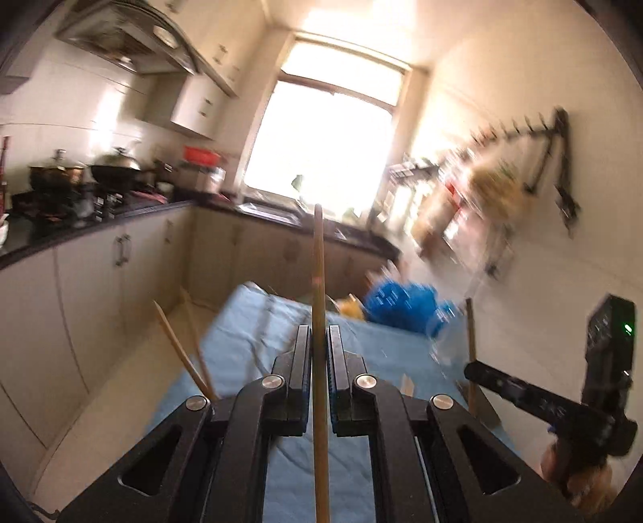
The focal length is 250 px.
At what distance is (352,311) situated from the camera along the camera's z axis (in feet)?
3.381

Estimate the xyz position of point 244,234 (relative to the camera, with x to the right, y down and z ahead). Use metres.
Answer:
(-0.484, -0.222, 1.541)

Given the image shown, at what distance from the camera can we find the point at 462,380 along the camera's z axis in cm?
55.0

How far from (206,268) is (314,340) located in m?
1.678

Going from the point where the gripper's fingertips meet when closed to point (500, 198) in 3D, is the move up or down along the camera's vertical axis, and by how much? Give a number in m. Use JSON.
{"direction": "up", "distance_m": 0.256}

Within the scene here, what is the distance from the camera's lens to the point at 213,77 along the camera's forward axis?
3.986ft

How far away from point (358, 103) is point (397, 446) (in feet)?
7.829

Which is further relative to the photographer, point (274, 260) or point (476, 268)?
point (274, 260)

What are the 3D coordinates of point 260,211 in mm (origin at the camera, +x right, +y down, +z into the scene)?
(-409, -399, 1660)

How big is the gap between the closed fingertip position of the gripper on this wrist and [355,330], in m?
0.556

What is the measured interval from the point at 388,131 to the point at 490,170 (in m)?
1.619

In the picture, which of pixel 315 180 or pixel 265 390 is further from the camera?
pixel 315 180

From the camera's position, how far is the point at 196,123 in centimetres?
140.2

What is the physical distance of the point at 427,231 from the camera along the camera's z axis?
1130 mm

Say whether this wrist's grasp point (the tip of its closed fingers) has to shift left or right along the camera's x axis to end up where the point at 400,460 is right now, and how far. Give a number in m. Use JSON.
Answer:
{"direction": "right", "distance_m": 0.020}

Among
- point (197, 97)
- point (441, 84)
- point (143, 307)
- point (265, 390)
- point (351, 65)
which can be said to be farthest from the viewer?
point (351, 65)

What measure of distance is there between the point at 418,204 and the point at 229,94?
1758 millimetres

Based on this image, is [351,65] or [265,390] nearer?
[265,390]

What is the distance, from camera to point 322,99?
6.032 feet

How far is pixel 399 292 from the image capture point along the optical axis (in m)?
0.965

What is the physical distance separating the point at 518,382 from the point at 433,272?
3.605ft

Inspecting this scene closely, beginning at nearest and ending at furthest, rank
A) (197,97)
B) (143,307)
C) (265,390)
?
(265,390) → (143,307) → (197,97)

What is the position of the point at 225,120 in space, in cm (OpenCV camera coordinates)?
(-81.3, -128.5, 175.4)

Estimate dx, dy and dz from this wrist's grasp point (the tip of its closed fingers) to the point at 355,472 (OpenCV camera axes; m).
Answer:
(0.051, 0.250, 0.125)

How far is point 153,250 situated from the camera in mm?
1078

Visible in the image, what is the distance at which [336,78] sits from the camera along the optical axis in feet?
5.805

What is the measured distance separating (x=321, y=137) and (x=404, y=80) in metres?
1.036
